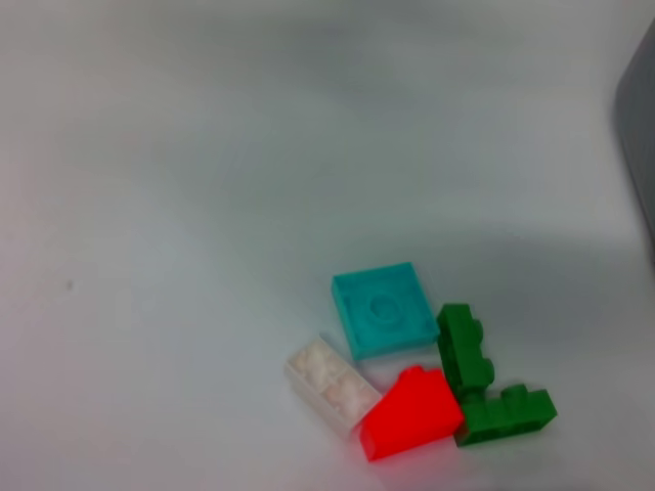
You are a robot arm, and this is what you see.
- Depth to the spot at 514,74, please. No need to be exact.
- Around 33 centimetres.
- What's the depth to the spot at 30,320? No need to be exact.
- Around 22 centimetres.
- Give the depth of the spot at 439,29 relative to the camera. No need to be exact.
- Around 34 centimetres.
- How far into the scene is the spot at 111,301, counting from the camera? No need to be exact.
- Around 23 centimetres.
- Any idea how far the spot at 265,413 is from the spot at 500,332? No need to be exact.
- Around 9 centimetres.
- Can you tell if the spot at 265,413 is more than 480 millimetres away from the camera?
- No.
